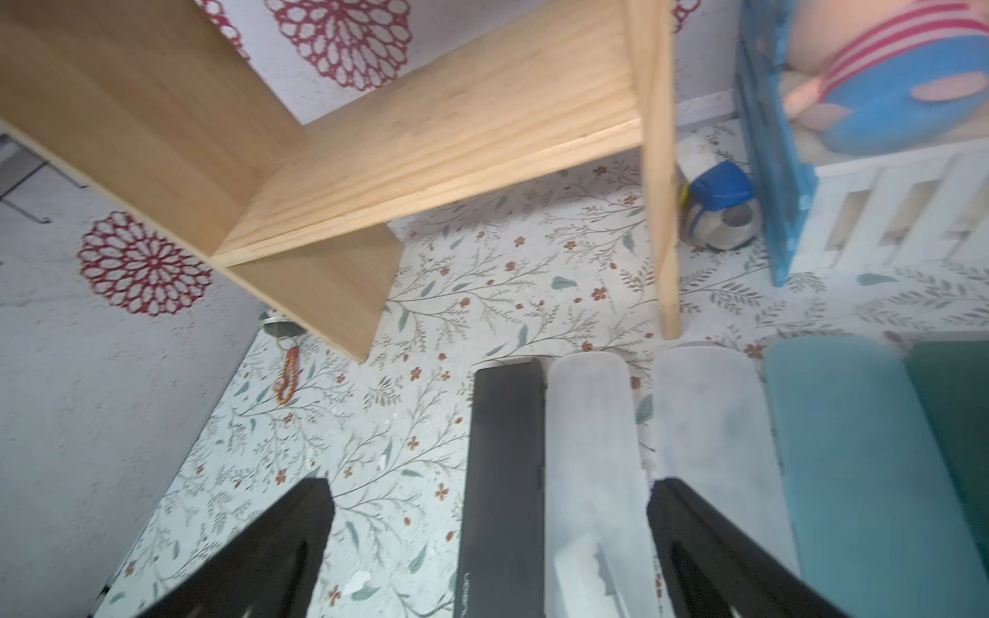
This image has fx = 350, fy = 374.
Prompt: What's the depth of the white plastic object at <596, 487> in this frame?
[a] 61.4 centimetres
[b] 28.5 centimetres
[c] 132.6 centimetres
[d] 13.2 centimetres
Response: b

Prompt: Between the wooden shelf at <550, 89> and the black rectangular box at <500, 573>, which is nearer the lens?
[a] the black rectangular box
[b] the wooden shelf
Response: b

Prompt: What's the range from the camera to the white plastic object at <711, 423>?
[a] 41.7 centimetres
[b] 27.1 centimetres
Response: b

